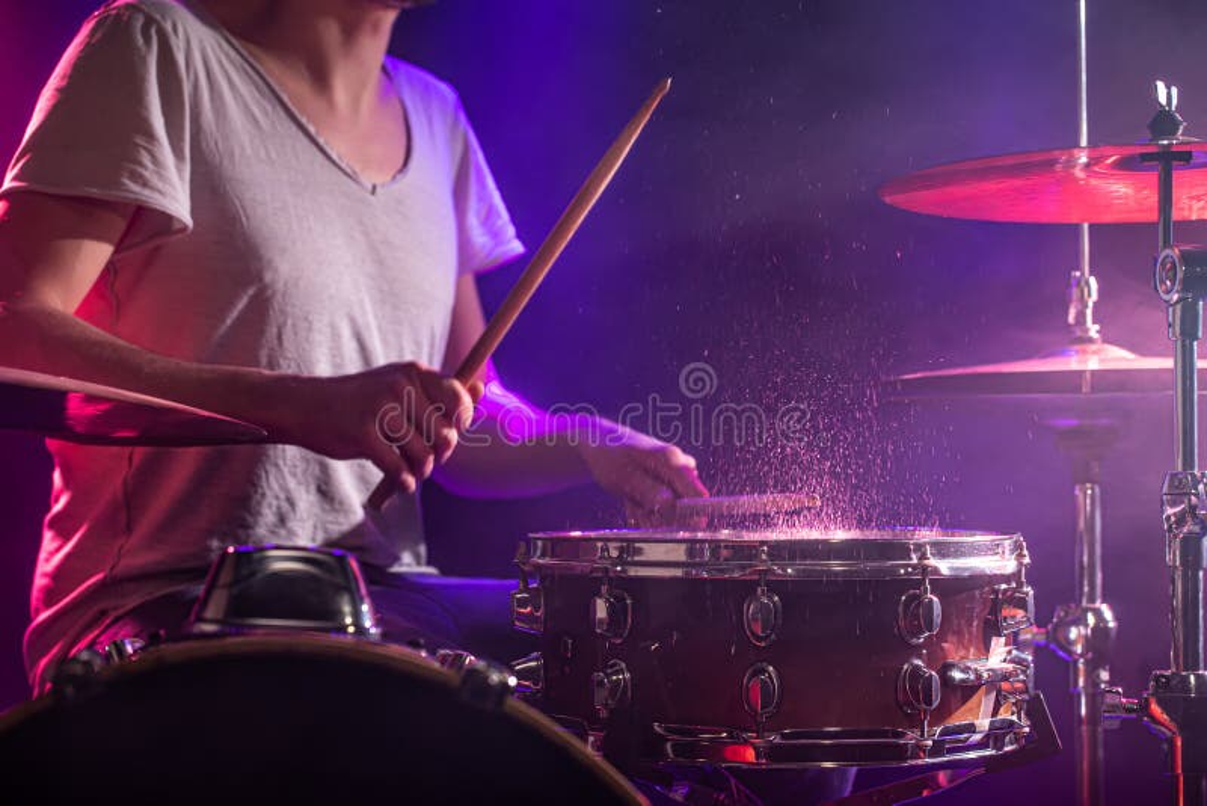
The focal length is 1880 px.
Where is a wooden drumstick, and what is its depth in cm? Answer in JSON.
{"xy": [546, 257], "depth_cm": 151.8}
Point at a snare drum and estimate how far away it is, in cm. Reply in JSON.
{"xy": [779, 643], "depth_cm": 131.7}
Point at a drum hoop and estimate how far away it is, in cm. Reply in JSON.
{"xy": [777, 551], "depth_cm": 131.4}
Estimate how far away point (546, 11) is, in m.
1.983
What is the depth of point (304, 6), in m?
1.659
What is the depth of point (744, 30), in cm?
192.8
